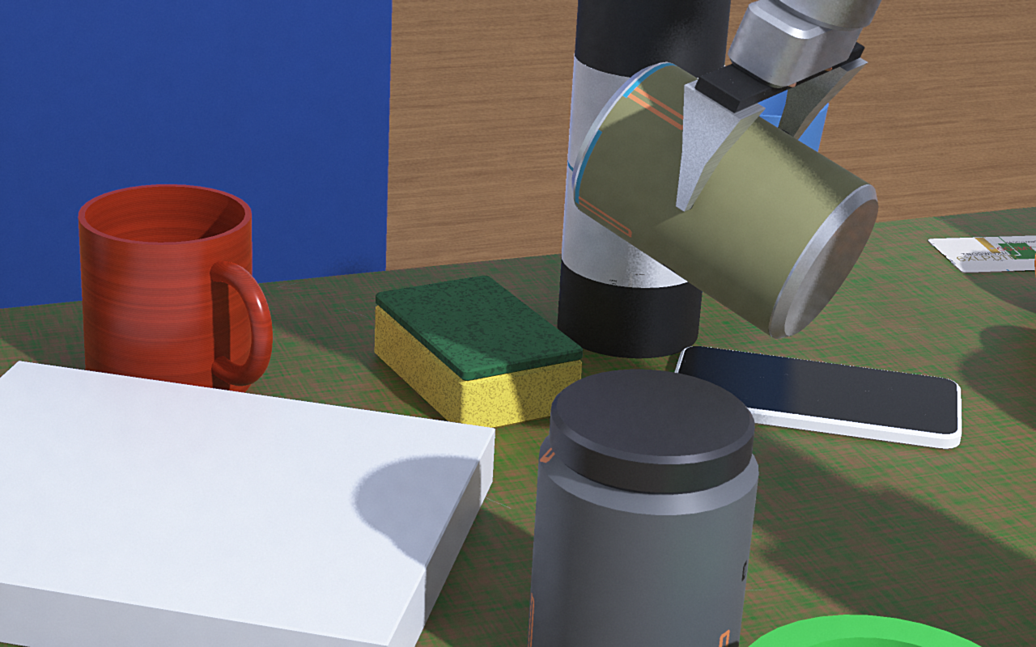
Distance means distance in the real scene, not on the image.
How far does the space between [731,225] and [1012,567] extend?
19.8cm

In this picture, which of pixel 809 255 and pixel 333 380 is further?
pixel 333 380

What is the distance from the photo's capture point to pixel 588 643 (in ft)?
2.194

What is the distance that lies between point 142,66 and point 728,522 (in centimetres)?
165.6

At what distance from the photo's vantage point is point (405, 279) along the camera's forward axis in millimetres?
1058

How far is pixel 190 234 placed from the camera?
36.87 inches

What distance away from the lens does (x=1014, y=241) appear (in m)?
1.160

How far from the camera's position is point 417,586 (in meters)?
0.713

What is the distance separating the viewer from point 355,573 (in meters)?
0.717

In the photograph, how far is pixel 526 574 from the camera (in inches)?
30.55

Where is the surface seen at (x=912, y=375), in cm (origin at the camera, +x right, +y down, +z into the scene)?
(20.0, 2.7, 95.5)

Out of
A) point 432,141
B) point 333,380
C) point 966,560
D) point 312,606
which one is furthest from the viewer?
point 432,141

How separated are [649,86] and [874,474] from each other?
224 millimetres

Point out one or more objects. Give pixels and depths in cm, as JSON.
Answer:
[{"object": "jar", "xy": [643, 514], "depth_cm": 64.2}, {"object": "can", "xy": [743, 218], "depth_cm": 74.6}]

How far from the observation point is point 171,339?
876 mm

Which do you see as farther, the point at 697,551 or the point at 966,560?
the point at 966,560

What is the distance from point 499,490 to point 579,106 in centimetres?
21.4

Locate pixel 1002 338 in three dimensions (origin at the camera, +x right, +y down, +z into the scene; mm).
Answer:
(264, 8, 1024)
